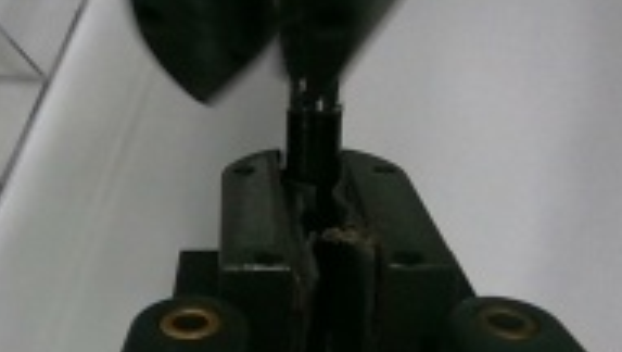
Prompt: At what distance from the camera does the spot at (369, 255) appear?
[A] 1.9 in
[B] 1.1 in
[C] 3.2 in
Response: [C]

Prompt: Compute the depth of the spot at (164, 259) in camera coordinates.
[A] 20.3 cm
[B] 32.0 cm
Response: [A]

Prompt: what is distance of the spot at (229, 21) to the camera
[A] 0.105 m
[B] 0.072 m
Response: [B]

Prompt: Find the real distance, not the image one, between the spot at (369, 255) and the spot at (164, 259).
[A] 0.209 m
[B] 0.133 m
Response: [B]

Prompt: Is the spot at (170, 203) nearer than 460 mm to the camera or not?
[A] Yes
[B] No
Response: [A]

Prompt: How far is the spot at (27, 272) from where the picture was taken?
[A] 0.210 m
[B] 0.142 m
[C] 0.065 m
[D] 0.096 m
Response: [A]

